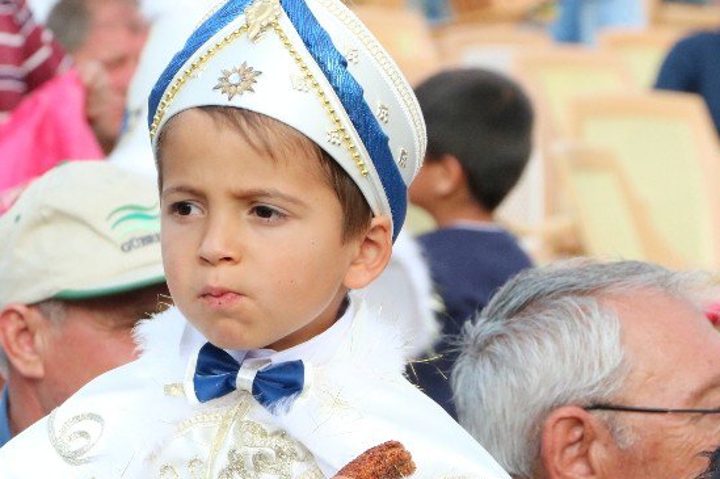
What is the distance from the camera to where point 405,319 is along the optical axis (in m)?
8.01

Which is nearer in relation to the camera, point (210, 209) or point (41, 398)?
point (210, 209)

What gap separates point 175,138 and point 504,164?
552 cm

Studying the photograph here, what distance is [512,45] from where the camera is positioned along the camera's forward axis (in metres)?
20.8

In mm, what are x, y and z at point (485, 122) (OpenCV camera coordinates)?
(359, -333, 10075)

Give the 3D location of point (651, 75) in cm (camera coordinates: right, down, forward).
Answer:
(184, -104, 2237)

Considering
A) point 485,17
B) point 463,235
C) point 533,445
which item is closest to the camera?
point 533,445

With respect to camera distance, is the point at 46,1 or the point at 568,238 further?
the point at 46,1

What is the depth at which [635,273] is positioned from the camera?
6062mm

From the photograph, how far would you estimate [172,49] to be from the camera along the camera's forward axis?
825 cm

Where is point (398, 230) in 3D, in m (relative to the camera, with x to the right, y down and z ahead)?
(0.05, -0.01, 4.85)

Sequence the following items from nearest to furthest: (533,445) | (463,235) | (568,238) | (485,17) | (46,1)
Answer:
(533,445) < (463,235) < (568,238) < (46,1) < (485,17)

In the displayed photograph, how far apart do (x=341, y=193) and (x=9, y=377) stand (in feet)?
7.00

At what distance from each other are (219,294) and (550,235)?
36.3 ft

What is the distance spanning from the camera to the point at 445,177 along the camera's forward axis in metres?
10.0

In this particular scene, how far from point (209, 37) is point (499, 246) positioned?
16.1ft

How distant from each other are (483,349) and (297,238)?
1587mm

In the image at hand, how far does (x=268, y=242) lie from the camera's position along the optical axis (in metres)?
4.40

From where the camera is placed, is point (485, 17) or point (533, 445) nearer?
point (533, 445)

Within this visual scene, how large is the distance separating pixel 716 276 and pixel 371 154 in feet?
6.40

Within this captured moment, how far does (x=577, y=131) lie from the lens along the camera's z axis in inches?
655

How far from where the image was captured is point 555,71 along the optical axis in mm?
19064

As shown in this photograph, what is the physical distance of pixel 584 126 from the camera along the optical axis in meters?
16.6
